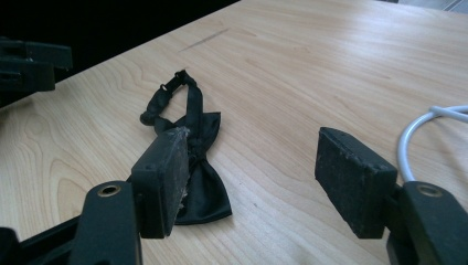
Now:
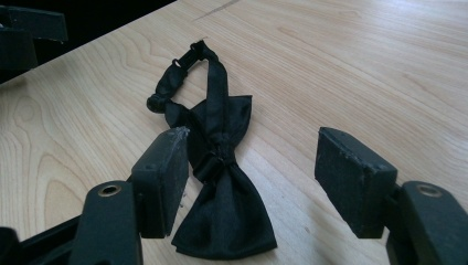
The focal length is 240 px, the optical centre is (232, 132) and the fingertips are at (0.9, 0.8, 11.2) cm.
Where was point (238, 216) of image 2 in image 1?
[206, 196]
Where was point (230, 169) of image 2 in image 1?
[201, 163]
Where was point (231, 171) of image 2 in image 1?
[202, 165]
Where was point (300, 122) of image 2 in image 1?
[257, 131]
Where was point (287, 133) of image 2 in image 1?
[246, 139]
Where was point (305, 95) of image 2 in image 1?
[262, 112]
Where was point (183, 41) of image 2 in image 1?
[169, 69]
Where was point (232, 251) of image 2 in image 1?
[200, 217]
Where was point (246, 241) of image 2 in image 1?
[210, 210]
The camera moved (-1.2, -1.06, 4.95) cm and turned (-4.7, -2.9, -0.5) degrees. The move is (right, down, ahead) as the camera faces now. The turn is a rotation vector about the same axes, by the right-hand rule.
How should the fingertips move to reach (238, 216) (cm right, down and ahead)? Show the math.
Match in image 1: (206, 196)
Lens distortion: small
Without the rotation = (206, 196) rotated by (4.7, 2.9, 0.5) degrees = (218, 175)
Parallax in y = 175 - 216 = -41 px
Pixels from centre = 175 - 132 = 43 px
Depth = (focal length * move down - pixels from centre * move ahead) / parallax = (240 * (-1.06) - 43 * 4.95) / (-41) = (-254.4 - 212.85) / (-41) = -467.25 / (-41) = 11.4 cm
Right of the camera = (x - centre x) * depth / focal length = (238 - 232) * 11.4 / 240 = 0.3 cm
Down from the camera = (y - centre y) * depth / focal length = (216 - 132) * 11.4 / 240 = 4.0 cm
From the fingertips = (right, down, depth) - fingertips = (0.3, 4.0, 11.4) - (0.9, 0.8, 11.2) = (-0.6, 3.2, 0.2) cm
Between the fingers? no
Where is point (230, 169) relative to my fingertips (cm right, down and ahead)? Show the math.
Match in image 1: (201, 163)
Lens distortion: small
Without the rotation = (201, 163) rotated by (4.7, 2.9, 0.5) degrees = (213, 143)
Parallax in y = 143 - 169 = -26 px
Pixels from centre = 143 - 132 = 11 px
Depth = (focal length * move down - pixels from centre * move ahead) / parallax = (240 * (-1.06) - 11 * 4.95) / (-26) = (-254.4 - 54.45) / (-26) = -308.85 / (-26) = 11.9 cm
Right of the camera = (x - centre x) * depth / focal length = (230 - 232) * 11.9 / 240 = -0.1 cm
Down from the camera = (y - centre y) * depth / focal length = (169 - 132) * 11.9 / 240 = 1.8 cm
From the fingertips = (right, down, depth) - fingertips = (-0.1, 1.8, 11.9) - (0.9, 0.8, 11.2) = (-1.0, 1.0, 0.7) cm
Between the fingers? maybe
